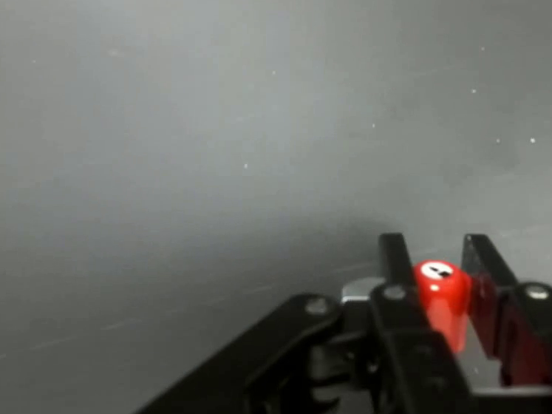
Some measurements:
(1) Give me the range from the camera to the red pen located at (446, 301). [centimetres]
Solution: 15.4 centimetres
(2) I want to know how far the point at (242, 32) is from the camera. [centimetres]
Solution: 21.5 centimetres
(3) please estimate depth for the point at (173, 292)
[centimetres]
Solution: 21.9 centimetres
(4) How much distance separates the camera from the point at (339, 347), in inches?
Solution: 4.6 inches
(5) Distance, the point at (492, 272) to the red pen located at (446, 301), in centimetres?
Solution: 2.2 centimetres
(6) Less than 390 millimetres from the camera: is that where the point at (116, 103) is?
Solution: yep
